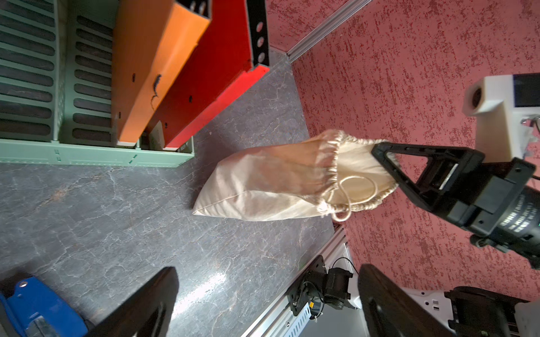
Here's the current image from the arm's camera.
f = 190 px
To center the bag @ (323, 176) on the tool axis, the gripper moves 7 centimeters to the right and 2 centimeters down.
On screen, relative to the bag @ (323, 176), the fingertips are lower.
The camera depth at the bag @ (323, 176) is 22 centimeters.
